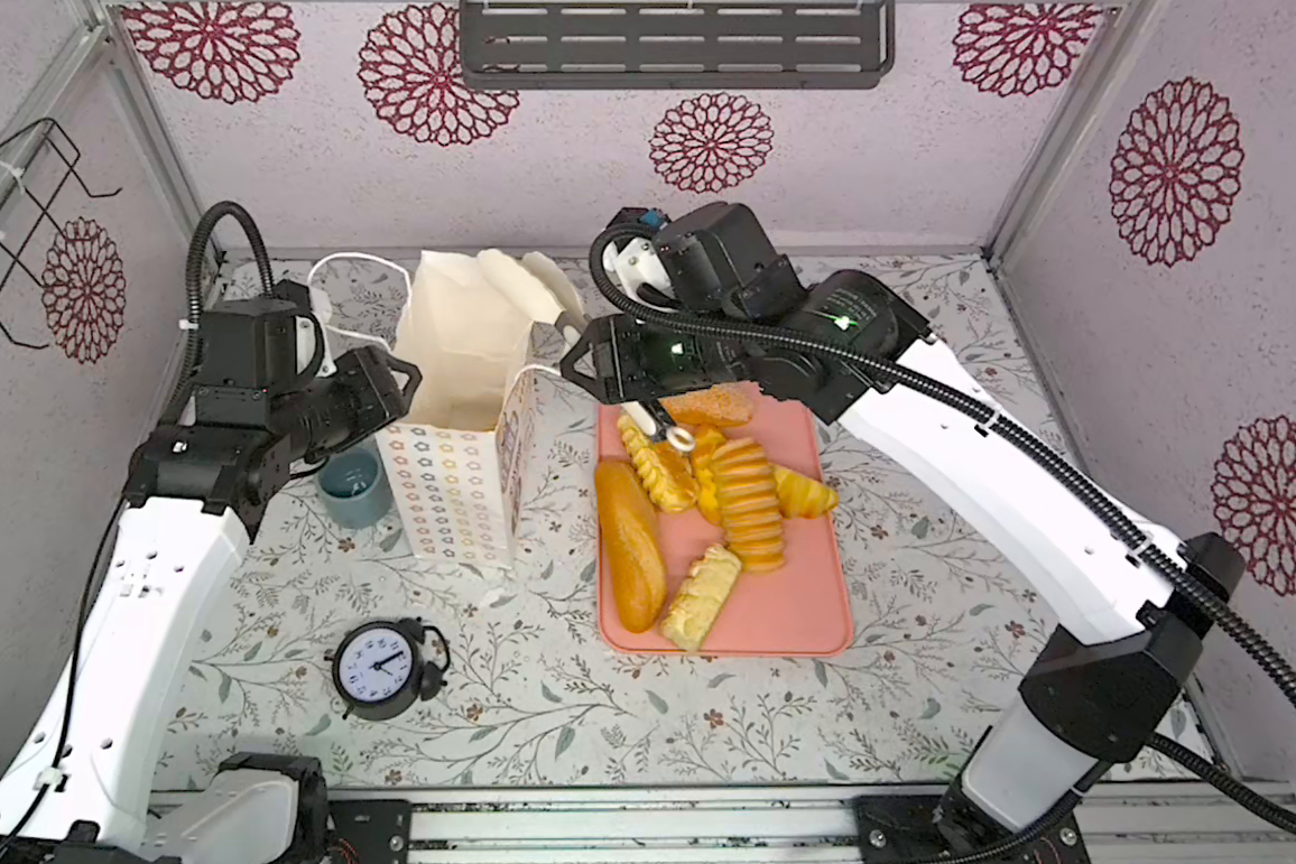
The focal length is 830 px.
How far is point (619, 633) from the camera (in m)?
0.873
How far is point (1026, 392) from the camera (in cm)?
108.5
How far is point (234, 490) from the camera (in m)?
0.507
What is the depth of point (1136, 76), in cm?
100.4
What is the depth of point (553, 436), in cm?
103.8
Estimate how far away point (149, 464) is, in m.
0.516
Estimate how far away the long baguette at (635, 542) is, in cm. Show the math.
Edges: (619, 455), (651, 629)
Physical span ≈ 19.3 cm
Apparent span = √((651 - 619)² + (629 - 455)²) = 177 px
Depth = focal length · physical span / apparent span = 830 · 19.3 / 177 = 90.5 cm
